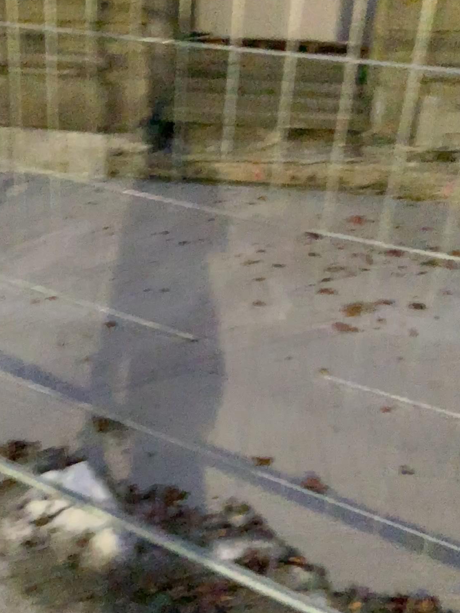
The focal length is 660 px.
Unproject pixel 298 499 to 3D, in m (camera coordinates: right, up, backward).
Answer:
(0.23, -0.66, -2.24)

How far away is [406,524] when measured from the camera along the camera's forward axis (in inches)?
85.1

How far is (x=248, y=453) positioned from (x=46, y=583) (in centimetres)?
92

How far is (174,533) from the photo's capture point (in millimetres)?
1983

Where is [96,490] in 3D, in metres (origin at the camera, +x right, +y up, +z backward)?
(-0.44, -0.61, -2.14)

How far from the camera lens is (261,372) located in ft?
10.1

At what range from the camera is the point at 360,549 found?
203cm

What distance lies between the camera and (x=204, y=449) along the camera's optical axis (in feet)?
8.09

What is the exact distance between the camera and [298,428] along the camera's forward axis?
8.78ft

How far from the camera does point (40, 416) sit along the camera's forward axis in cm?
262

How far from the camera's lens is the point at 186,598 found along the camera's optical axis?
1788 millimetres

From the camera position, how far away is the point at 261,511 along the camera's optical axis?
7.09 ft

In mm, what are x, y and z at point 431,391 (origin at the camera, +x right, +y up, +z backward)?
(927, -392, -3038)
